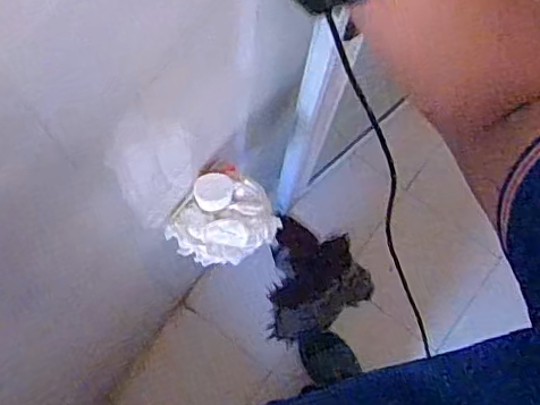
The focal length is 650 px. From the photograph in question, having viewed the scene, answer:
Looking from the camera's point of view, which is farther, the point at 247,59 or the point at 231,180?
the point at 247,59

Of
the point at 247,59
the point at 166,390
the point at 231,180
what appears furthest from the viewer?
the point at 166,390

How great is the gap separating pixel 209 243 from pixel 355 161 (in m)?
0.827

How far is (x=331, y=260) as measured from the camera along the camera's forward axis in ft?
5.799

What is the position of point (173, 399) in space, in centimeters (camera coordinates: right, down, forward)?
(-25.1, 51.0, 168.5)

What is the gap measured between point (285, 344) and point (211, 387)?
0.743 ft

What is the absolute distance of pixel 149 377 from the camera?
166.3cm

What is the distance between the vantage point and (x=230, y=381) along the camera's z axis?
1741 mm

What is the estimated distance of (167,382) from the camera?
1.688 metres

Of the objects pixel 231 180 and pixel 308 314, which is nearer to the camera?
pixel 231 180

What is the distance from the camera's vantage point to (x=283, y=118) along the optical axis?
1391 mm

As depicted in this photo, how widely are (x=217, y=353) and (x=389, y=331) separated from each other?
46.4cm

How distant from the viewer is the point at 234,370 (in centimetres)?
174.5

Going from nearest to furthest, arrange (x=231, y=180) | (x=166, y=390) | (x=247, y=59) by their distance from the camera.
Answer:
(x=231, y=180) → (x=247, y=59) → (x=166, y=390)

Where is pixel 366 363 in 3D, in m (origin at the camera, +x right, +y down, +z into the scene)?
(0.258, 0.430, 1.764)

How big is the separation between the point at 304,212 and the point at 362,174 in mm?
185

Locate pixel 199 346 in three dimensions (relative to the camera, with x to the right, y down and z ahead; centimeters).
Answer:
(-18.9, 38.2, 172.8)

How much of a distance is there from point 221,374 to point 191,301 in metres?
0.212

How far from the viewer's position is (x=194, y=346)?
1724 millimetres

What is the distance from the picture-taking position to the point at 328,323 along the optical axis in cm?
177.0

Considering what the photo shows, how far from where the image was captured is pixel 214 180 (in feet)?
3.274

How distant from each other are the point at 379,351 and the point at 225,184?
0.948m

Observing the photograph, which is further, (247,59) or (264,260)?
(264,260)
